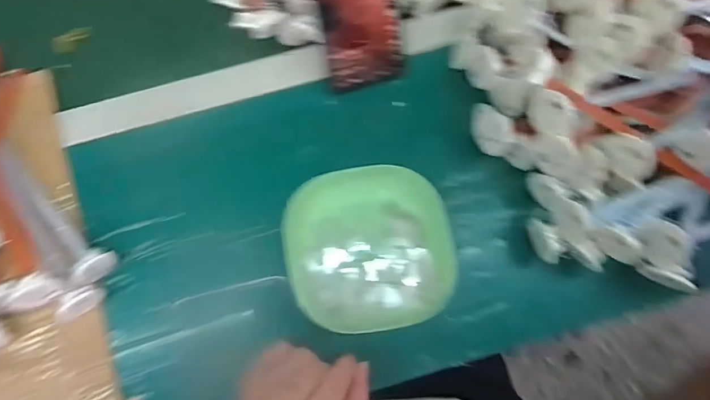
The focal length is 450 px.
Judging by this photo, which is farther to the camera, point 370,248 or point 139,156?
point 139,156

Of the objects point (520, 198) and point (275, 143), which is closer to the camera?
point (520, 198)

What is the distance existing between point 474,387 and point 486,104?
37.2 cm

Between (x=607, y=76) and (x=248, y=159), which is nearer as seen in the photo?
(x=607, y=76)

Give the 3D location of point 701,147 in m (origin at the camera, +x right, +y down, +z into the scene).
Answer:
(0.285, -0.044, 0.406)

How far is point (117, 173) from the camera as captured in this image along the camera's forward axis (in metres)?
0.46

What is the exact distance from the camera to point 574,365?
1.11 m

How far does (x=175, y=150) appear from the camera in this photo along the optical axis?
0.49 metres

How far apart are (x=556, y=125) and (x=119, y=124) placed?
418mm

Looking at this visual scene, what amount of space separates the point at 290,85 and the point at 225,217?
0.561ft

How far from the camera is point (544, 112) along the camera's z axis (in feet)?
1.26

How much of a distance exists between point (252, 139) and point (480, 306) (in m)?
0.30

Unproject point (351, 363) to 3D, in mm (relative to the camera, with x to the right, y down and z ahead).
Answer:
(-4, 129, 355)

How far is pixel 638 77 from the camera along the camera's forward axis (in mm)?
424

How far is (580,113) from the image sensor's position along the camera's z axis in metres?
0.38

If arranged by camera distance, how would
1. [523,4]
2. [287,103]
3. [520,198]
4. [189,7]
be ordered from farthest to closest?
[189,7] > [287,103] > [520,198] > [523,4]

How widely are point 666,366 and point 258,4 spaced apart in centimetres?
107.7

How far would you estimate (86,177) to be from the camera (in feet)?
1.44

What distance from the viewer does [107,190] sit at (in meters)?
0.45

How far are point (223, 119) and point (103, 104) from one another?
4.95 inches

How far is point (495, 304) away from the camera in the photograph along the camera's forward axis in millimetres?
415

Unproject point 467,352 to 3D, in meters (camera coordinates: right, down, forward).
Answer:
(0.097, 0.135, 0.410)

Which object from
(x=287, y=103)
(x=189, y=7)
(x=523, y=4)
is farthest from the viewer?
(x=189, y=7)
